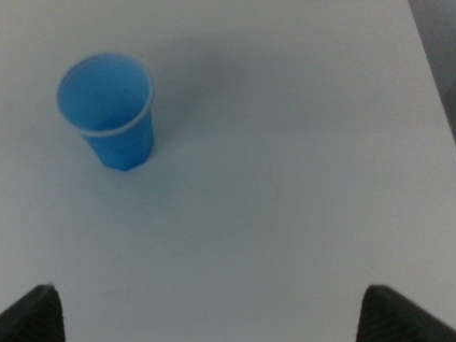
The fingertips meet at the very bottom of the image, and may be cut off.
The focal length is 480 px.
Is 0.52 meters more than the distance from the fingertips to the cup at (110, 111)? Yes
